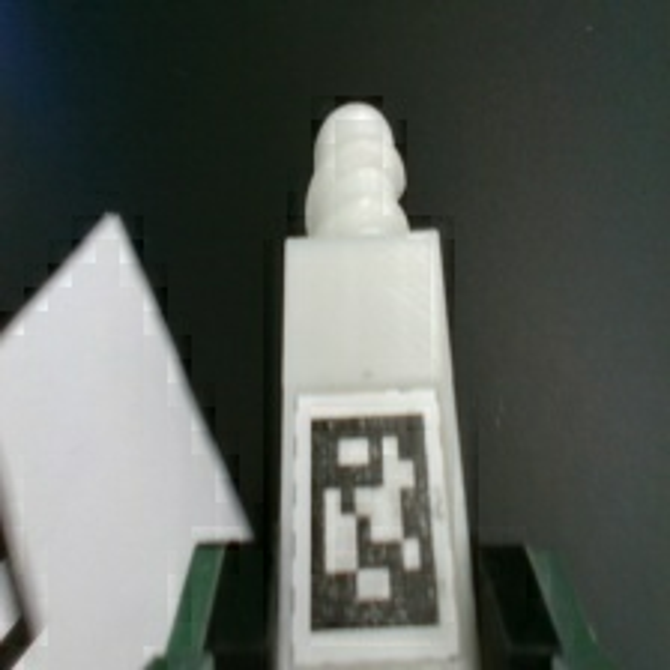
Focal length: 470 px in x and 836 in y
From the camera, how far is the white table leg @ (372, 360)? 0.079 meters.
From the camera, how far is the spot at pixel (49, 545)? 0.124 meters.
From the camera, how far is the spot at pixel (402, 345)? 0.080 meters.
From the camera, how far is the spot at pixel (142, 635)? 0.114 meters.
